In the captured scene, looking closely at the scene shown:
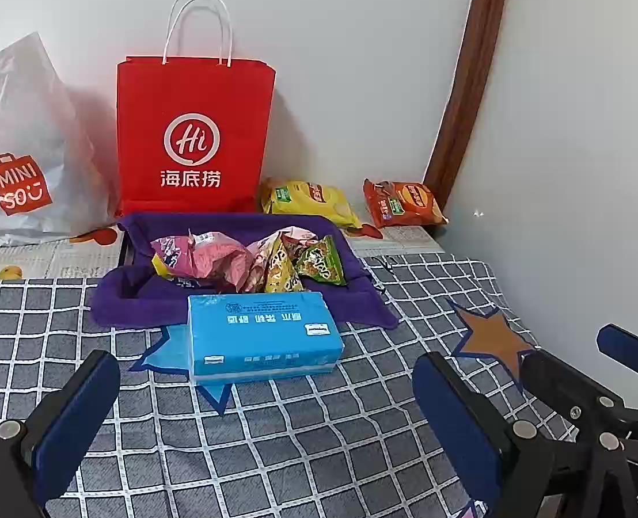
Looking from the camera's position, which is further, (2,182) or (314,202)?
(314,202)

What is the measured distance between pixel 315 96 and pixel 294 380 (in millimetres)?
506

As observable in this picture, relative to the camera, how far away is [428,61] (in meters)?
0.658

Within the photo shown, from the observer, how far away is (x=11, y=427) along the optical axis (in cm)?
5.2

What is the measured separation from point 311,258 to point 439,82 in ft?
1.738

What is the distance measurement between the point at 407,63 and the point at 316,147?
0.274 m

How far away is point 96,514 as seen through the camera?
0.193 meters

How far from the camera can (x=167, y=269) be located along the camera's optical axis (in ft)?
1.326

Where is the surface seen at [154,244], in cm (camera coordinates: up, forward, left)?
(1.9, 44.9, 22.5)

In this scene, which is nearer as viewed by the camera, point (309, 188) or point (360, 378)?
point (360, 378)

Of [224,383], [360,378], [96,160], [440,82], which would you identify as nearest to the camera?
[224,383]

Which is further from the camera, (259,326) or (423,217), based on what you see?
(423,217)

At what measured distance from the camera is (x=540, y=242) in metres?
0.599

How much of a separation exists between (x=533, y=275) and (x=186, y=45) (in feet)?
2.499

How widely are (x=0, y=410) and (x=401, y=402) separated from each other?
1.443 ft

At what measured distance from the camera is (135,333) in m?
0.360

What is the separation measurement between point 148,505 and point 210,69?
20.31 inches

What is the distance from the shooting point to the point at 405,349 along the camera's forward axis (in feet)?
1.468

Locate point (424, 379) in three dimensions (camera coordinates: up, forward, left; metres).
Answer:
(-0.038, 0.106, -0.035)

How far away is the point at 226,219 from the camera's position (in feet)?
1.816

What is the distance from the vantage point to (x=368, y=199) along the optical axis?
748mm

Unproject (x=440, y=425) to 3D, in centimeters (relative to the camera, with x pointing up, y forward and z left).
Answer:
(-4.8, 9.2, -3.7)

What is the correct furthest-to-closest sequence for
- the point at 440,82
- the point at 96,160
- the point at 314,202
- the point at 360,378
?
1. the point at 440,82
2. the point at 314,202
3. the point at 96,160
4. the point at 360,378
